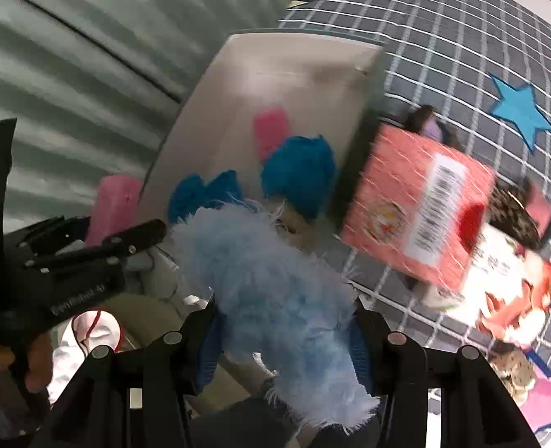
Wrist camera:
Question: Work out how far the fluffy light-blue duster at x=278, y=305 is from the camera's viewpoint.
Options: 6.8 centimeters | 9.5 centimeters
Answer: 9.5 centimeters

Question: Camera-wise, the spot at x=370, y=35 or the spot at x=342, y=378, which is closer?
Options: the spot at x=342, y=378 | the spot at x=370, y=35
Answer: the spot at x=342, y=378

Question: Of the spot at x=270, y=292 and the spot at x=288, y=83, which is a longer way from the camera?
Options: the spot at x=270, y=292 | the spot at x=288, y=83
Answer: the spot at x=288, y=83

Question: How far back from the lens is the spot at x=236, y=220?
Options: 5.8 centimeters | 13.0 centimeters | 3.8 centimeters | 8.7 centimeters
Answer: 13.0 centimeters

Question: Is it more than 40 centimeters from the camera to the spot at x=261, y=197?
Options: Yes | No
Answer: No

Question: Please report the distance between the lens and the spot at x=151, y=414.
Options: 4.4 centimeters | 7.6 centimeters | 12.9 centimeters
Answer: 4.4 centimeters

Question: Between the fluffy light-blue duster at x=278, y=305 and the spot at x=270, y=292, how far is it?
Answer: 0.6 centimeters

